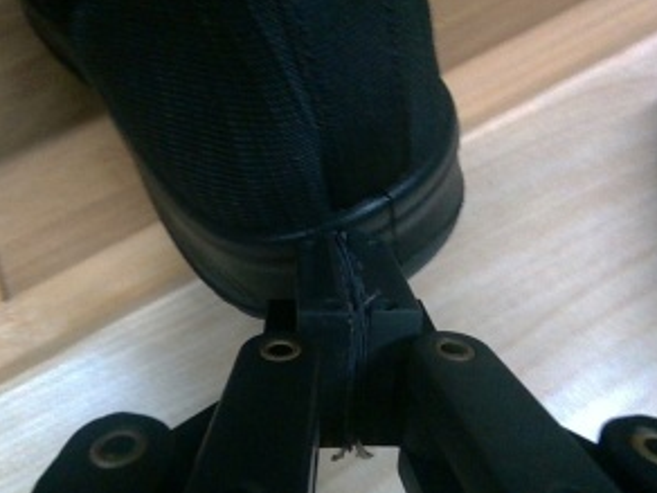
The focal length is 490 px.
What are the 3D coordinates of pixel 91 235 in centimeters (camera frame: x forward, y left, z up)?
(16.2, 8.2, 0.4)

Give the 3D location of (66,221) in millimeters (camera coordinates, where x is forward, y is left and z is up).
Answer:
(164, 92, 9)

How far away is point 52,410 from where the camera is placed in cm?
14.4

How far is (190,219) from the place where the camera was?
12.1 cm

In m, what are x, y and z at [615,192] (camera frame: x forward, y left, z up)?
(0.167, -0.094, 0.018)

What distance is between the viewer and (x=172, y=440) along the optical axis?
0.191 feet

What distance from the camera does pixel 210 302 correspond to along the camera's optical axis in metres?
0.155

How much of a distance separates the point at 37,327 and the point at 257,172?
3.67 inches

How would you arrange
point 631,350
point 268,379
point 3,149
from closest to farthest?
1. point 268,379
2. point 631,350
3. point 3,149

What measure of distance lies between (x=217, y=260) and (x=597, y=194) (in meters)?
0.126

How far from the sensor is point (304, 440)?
5.6 cm

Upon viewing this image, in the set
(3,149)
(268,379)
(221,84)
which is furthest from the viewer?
(3,149)

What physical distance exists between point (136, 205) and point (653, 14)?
0.662ft

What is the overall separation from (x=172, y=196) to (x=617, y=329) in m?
0.134

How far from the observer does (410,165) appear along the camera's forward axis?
112 millimetres

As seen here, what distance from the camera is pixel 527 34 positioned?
0.609ft

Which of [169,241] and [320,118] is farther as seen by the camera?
[169,241]

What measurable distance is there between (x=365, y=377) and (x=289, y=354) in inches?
0.61

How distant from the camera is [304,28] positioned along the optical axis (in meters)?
0.094

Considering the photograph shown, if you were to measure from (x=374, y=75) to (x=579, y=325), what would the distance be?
9.8 cm

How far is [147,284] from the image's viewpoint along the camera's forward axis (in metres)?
0.153

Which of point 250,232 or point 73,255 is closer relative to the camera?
point 250,232
